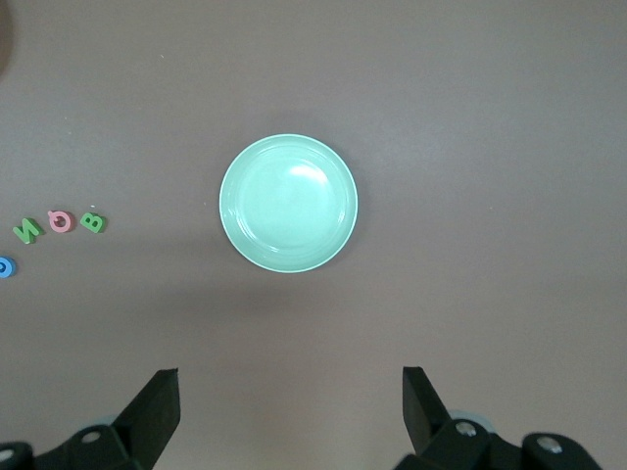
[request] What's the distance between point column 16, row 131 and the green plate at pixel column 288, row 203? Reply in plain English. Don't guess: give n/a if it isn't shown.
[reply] Straight-line distance, point column 16, row 131 to the green plate at pixel column 288, row 203: 0.422 meters.
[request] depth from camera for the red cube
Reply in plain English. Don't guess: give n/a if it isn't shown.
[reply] n/a
